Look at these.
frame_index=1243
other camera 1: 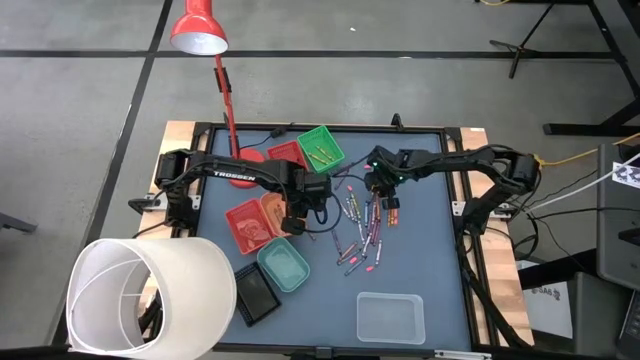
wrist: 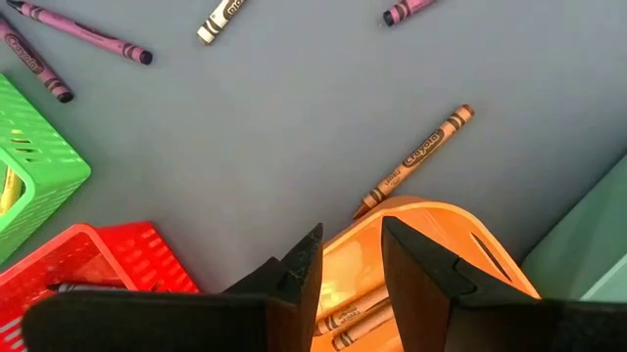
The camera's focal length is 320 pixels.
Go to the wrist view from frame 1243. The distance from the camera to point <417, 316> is 3.0 in.
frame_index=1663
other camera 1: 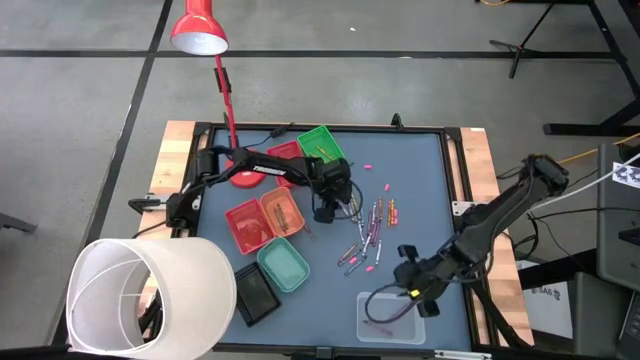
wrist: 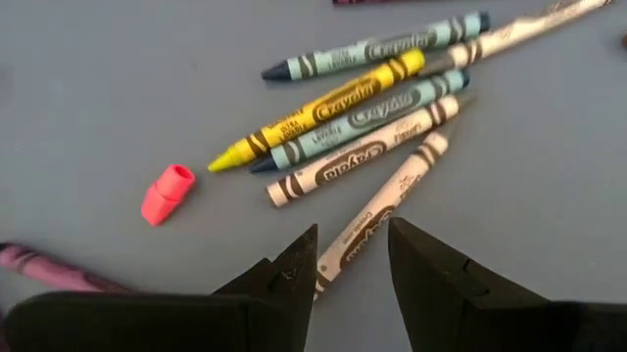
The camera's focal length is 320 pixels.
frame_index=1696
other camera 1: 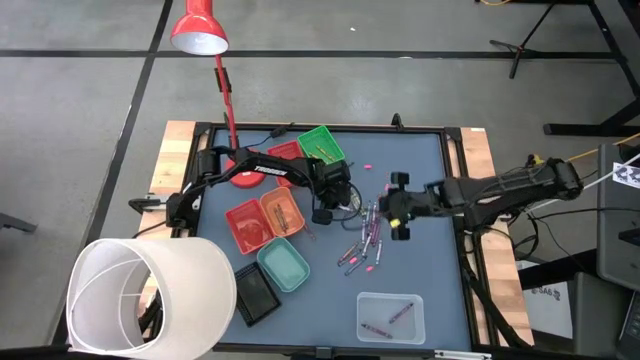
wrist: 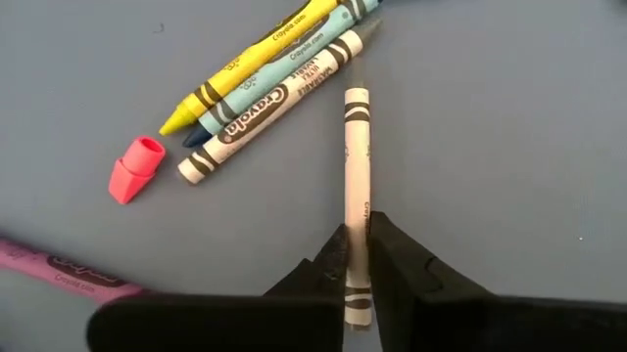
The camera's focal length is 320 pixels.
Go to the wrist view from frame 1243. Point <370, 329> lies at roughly 8.0 in from the camera.
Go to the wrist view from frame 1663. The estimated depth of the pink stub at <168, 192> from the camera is 4.4 in.
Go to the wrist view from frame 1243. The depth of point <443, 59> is 7.0 in.
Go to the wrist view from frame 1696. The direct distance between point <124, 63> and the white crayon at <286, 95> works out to 2.4 in.
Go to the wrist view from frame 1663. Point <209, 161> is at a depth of 4.9 in.
